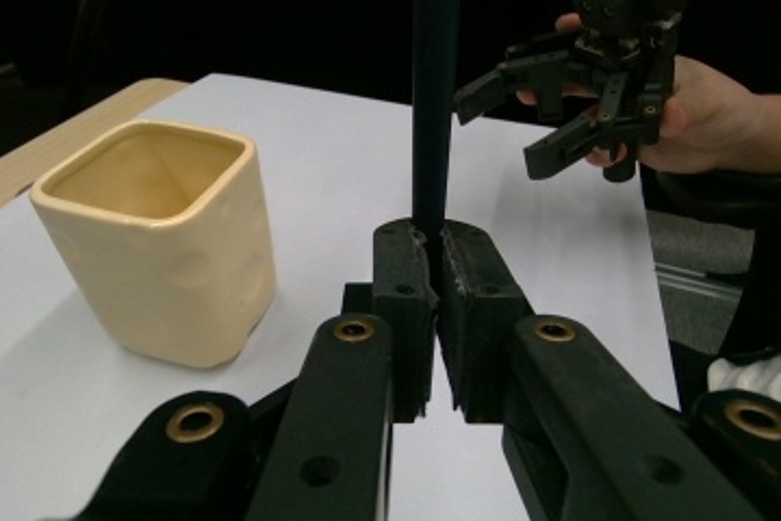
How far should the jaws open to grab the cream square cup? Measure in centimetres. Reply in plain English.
Probably around 10.4 cm.
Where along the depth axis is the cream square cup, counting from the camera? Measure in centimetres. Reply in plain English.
Estimated at 27.5 cm.
